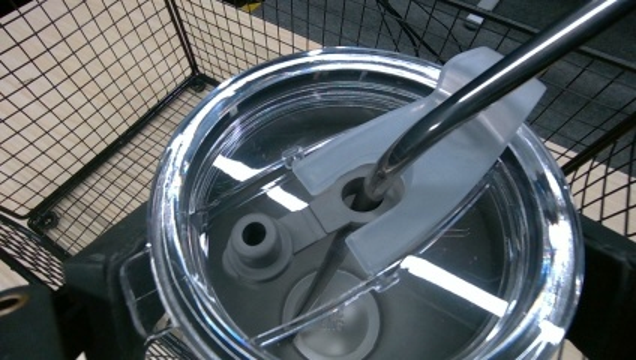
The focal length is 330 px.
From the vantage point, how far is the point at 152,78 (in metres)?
0.345

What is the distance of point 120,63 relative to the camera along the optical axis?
0.348m

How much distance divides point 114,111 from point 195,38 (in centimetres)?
12.9

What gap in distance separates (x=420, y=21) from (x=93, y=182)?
1444mm

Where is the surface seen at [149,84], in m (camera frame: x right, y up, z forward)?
(-0.176, 0.099, 0.339)

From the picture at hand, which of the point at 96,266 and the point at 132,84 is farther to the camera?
the point at 132,84

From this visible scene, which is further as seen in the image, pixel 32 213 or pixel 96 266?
pixel 32 213

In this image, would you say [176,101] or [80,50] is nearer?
[176,101]

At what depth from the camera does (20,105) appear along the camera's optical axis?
0.320 meters

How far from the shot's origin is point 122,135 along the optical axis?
305 millimetres

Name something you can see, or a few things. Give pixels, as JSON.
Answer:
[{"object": "metal straw", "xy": [486, 74]}, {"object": "clear lid", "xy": [225, 135]}]

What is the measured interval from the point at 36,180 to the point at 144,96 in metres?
0.121

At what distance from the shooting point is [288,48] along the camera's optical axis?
0.376 m

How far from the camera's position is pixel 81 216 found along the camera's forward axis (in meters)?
0.265

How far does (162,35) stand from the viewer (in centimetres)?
38.0

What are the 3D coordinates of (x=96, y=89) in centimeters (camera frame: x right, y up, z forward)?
(-22.8, 9.4, 33.4)

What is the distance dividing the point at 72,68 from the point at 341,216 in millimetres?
407

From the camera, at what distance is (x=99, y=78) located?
1.121 feet
